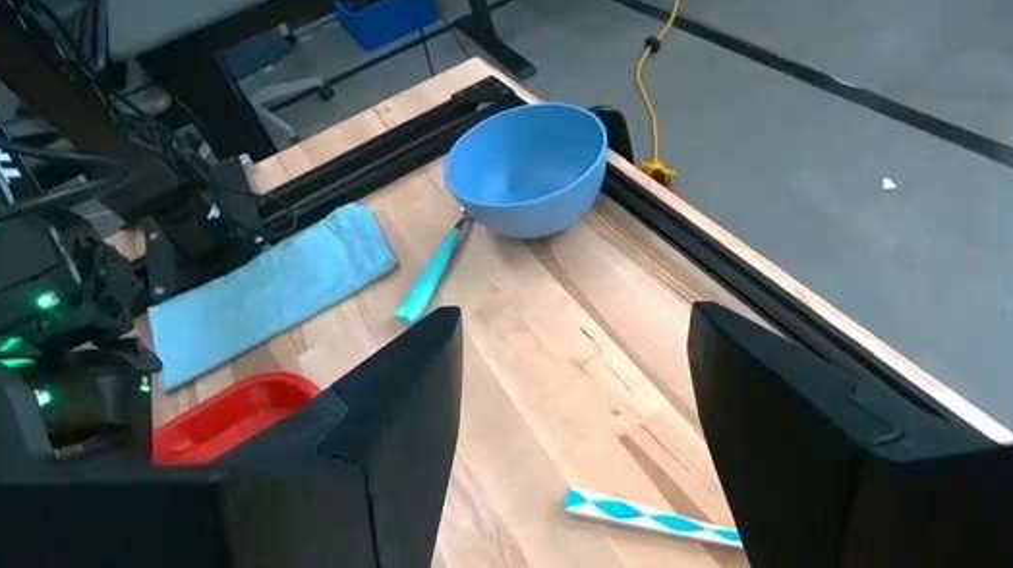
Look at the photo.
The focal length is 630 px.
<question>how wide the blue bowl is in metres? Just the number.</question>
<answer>0.147</answer>
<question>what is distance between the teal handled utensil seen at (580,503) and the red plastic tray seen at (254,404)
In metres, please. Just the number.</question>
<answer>0.277</answer>
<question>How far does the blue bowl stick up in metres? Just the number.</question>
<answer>0.066</answer>
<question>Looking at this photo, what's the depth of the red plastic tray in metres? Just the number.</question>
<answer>0.502</answer>
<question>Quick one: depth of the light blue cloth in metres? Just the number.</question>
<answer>0.587</answer>
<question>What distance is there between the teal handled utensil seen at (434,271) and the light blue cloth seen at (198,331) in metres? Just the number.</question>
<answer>0.232</answer>
